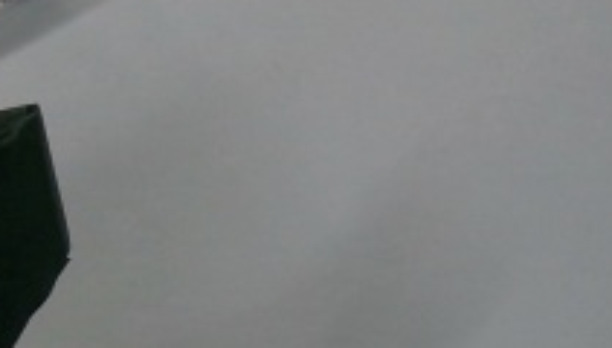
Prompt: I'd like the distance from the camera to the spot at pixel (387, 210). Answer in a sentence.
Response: That's 196 mm.

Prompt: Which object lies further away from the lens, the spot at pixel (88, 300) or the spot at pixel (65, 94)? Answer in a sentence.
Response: The spot at pixel (65, 94) is more distant.

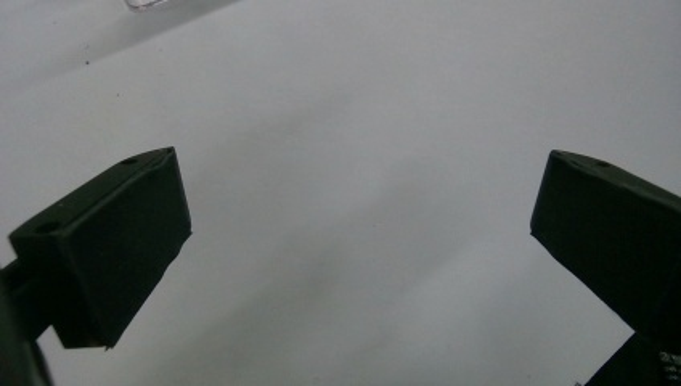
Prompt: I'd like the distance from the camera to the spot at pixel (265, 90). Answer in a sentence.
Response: That's 195 mm.

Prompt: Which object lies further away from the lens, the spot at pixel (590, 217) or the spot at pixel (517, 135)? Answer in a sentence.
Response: The spot at pixel (517, 135) is more distant.

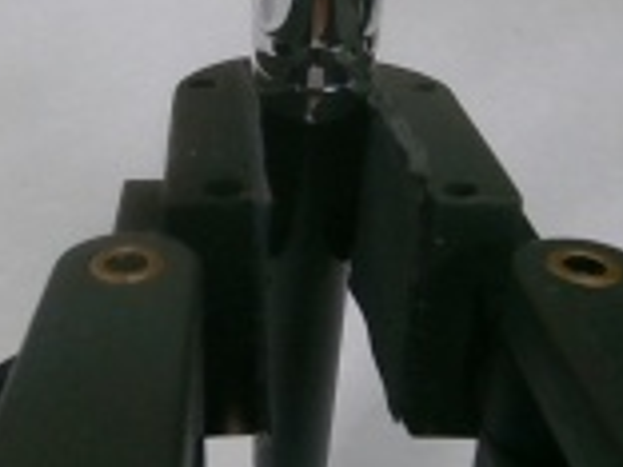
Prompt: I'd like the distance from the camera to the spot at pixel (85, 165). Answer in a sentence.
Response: That's 206 mm.

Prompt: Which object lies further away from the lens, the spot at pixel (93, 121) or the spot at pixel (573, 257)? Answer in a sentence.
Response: The spot at pixel (93, 121) is more distant.

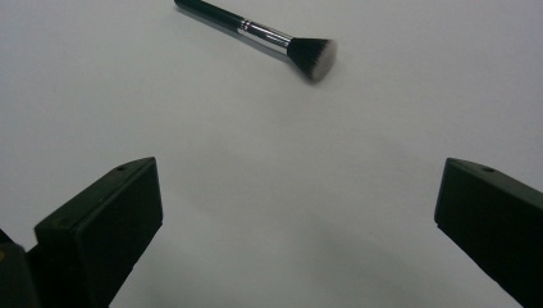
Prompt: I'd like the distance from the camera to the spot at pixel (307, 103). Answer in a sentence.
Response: That's 185 mm.

